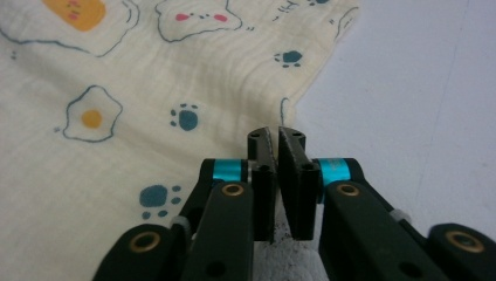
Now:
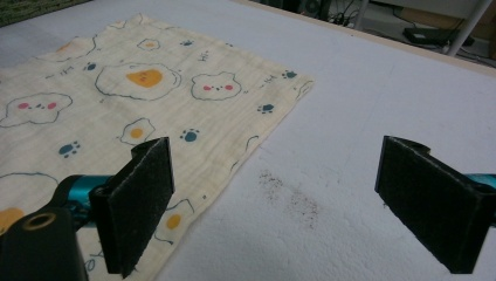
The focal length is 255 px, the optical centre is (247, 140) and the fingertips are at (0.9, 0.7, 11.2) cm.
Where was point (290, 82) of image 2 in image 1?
[322, 11]
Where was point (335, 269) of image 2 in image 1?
out of view
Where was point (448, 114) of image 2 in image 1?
out of view
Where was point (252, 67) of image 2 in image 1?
out of view
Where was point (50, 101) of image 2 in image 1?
out of view
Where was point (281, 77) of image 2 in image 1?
[306, 3]
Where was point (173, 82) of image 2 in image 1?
[127, 19]
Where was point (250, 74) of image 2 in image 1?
[254, 0]
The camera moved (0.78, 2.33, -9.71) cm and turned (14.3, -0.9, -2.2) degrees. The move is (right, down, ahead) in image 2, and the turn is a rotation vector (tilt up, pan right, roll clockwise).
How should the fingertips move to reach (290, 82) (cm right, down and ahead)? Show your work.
Match in image 1: (322, 11)
Lens distortion: small
Without the rotation = (322, 11) rotated by (-14.3, 0.9, 2.2) degrees = (323, 86)
Disparity in x = 323 - 290 = 33 px
Pixels from centre = 323 - 247 = 76 px
Depth = (focal length * move right - pixels from centre * move ahead) / disparity = (255 * 0.78 - 76 * (-9.71)) / 33 = (198.9 - (-737.96)) / 33 = 936.86 / 33 = 28.4 cm
Right of the camera = (x - centre x) * depth / focal length = (290 - 247) * 28.4 / 255 = 4.8 cm
Down from the camera = (y - centre y) * depth / focal length = (82 - 140) * 28.4 / 255 = -6.5 cm
Offset = (right, down, depth) - fingertips = (4.8, -6.5, 28.4) - (0.9, 0.7, 11.2) = (3.9, -7.2, 17.2) cm
Would the fingertips close on that exact spot? no
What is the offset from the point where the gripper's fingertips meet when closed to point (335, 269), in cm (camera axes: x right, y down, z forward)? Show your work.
Match in image 1: out of view, so can't triangulate
Depth by eye ≈ 14.7 cm
Right of the camera = (x - centre x) * depth / focal length = (335 - 247) * 14.7 / 255 = 5.1 cm
Down from the camera = (y - centre y) * depth / focal length = (269 - 140) * 14.7 / 255 = 7.4 cm
Offset = (right, down, depth) - fingertips = (5.1, 7.4, 14.7) - (0.9, 0.7, 11.2) = (4.2, 6.7, 3.5) cm
Would the fingertips close on that exact spot? no
